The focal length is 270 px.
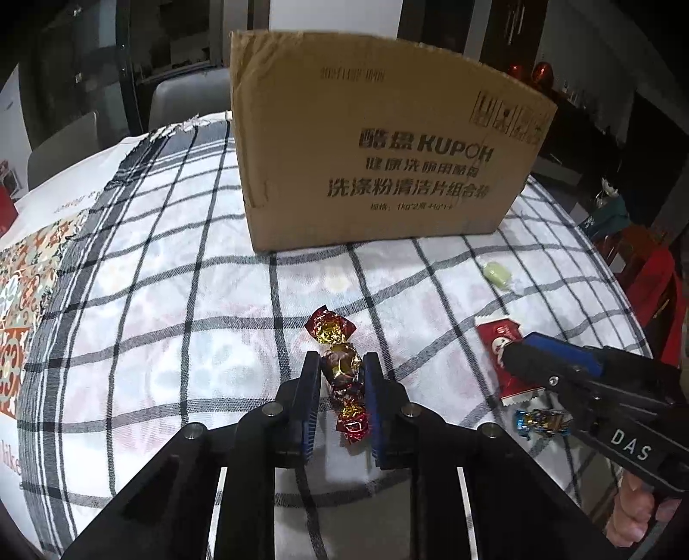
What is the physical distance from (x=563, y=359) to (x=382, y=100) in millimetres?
162

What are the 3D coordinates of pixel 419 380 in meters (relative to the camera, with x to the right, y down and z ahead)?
(0.046, 0.051, 0.144)

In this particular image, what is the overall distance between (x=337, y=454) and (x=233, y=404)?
61mm

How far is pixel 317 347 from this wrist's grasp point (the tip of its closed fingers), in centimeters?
2.5

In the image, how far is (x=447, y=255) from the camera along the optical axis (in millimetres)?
210

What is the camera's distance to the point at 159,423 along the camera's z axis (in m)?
0.111

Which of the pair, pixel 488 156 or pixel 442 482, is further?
pixel 488 156

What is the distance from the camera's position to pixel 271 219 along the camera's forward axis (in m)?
0.162

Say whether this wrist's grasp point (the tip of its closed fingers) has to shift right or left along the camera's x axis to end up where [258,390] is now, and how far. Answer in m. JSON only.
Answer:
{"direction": "left", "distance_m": 0.045}

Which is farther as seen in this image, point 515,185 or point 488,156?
point 515,185

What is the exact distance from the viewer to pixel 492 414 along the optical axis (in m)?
0.132

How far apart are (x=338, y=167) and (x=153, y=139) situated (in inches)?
18.66

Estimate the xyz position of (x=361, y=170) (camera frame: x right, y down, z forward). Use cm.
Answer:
(1.2, -7.4, 14.7)

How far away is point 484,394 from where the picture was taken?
0.140 meters

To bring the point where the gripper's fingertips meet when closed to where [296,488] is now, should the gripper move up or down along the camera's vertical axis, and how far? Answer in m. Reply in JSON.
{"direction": "down", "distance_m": 0.062}

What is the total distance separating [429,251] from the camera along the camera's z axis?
0.689 feet

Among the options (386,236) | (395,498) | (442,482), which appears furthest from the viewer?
(386,236)

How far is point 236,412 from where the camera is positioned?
12.4 cm

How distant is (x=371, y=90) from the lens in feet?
0.343

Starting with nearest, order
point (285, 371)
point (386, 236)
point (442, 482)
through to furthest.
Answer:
1. point (442, 482)
2. point (285, 371)
3. point (386, 236)

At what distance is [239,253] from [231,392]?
0.341ft

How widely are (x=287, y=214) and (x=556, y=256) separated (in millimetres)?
301

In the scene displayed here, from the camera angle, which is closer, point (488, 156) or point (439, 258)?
point (488, 156)

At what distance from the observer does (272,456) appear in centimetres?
6.5

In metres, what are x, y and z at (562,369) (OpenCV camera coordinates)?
(0.107, 0.037, 0.091)

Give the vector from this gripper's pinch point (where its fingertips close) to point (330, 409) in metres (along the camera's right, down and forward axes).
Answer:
(-0.006, 0.027, 0.000)

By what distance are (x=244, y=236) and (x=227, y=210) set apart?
4.5 centimetres
